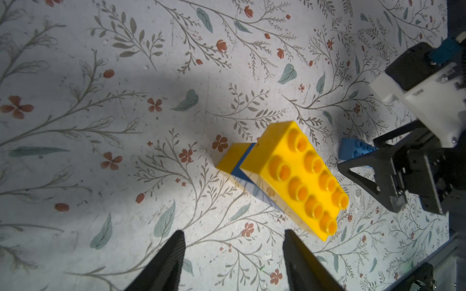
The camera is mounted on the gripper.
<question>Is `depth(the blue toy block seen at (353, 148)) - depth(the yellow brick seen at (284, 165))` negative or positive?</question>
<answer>positive</answer>
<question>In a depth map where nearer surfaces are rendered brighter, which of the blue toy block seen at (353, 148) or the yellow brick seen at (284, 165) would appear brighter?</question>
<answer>the yellow brick</answer>
